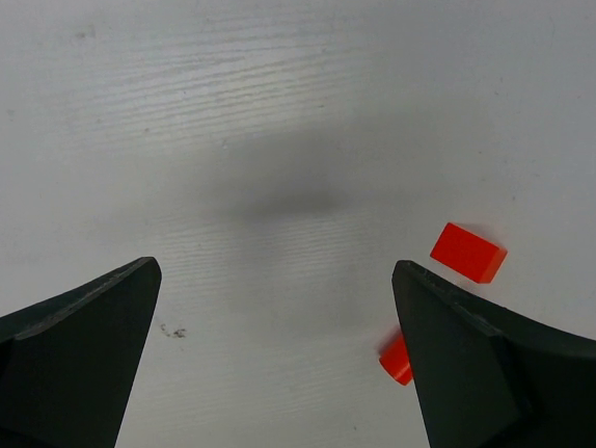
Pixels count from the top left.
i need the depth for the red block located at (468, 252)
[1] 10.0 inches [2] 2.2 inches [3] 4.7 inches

1

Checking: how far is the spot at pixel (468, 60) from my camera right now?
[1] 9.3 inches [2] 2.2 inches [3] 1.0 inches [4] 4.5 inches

1

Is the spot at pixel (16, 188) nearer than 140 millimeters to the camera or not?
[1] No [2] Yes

1

